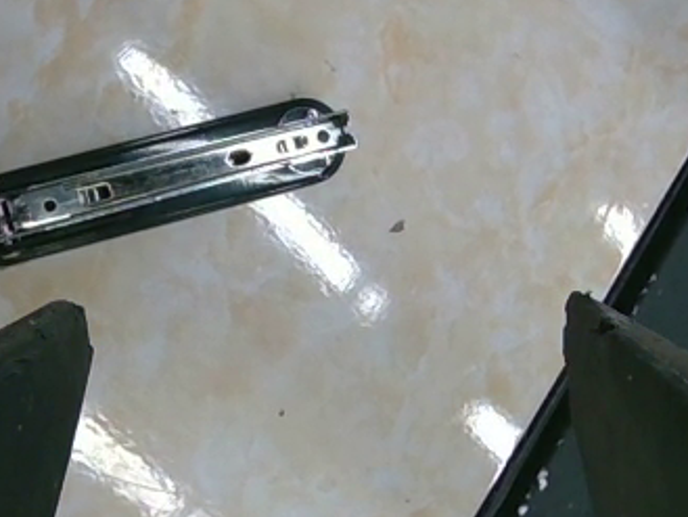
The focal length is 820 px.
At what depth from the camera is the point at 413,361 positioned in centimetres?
37.3

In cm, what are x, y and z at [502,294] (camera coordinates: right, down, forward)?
(7.7, 1.7, 40.2)

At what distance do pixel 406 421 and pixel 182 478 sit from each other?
105mm

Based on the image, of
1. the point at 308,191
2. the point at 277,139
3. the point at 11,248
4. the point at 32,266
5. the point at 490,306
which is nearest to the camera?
the point at 11,248

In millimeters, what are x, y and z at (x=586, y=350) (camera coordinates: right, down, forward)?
(40, 15, 136)

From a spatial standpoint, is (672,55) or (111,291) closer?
(111,291)

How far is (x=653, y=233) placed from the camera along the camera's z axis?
18.24 inches

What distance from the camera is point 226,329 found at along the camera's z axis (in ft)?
1.071

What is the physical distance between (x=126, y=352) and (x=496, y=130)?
209 millimetres

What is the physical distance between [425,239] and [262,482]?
0.425 ft

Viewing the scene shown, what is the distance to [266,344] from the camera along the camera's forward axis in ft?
1.100

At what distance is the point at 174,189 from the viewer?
0.288 metres

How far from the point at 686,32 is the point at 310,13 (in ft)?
0.836

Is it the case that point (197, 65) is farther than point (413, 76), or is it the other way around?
point (413, 76)

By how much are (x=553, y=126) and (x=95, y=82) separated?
0.235 meters

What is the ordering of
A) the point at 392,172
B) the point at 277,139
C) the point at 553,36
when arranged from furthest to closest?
1. the point at 553,36
2. the point at 392,172
3. the point at 277,139

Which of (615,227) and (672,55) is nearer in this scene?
(615,227)

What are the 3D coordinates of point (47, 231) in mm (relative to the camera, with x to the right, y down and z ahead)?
(-99, -9, 267)

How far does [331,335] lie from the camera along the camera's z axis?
35.1cm

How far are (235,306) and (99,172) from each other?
3.21 inches

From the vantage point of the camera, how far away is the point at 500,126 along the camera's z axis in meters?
0.405

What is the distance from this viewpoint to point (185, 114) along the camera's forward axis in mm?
320

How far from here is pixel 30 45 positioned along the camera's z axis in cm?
29.0
